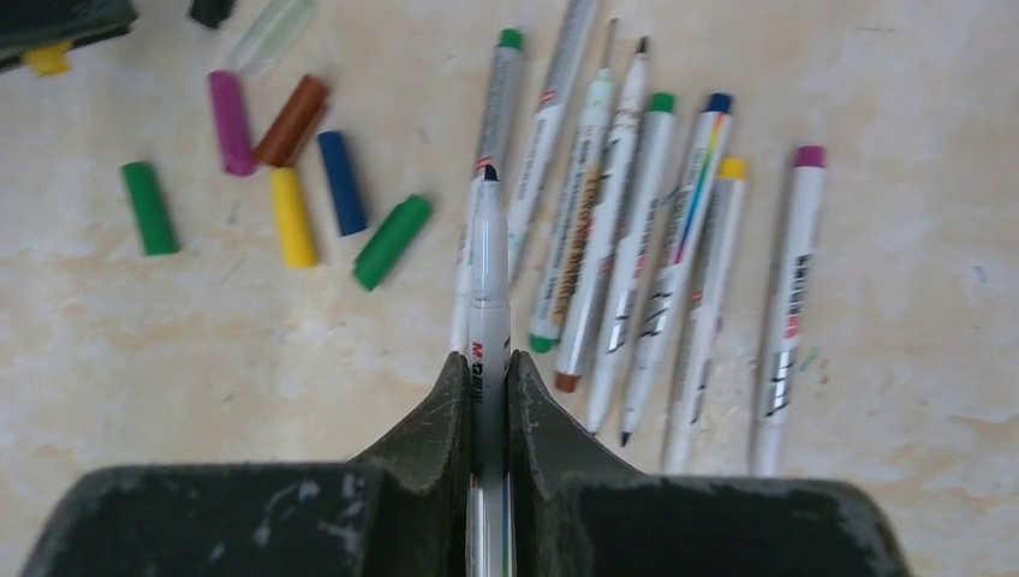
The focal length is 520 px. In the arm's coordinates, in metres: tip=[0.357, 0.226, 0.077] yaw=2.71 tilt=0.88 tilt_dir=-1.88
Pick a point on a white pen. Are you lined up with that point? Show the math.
White pen: pixel (488, 265)
Going straight down, the gripper lands at: (520, 343)
Offset right in the image ≈ 0.000 m
Offset up in the image ≈ 0.028 m
Image right, in the arm's axes = (cos(yaw), sin(yaw)) = (cos(2.71), sin(2.71)) = (-0.908, 0.418)
Image up, in the arm's axes = (-sin(yaw), cos(yaw)) = (-0.418, -0.908)
Move = offset right × image right + offset up × image up = 0.000 × (-0.908, 0.418) + 0.028 × (-0.418, -0.908) = (-0.012, -0.025) m
New position = tip + move = (0.357, 0.226) + (-0.012, -0.025) = (0.345, 0.201) m
Distance to move = √((-0.012)² + (-0.025)²) = 0.028 m
Lined up (within 0.02 m)? 0.028 ≥ 0.02, so no
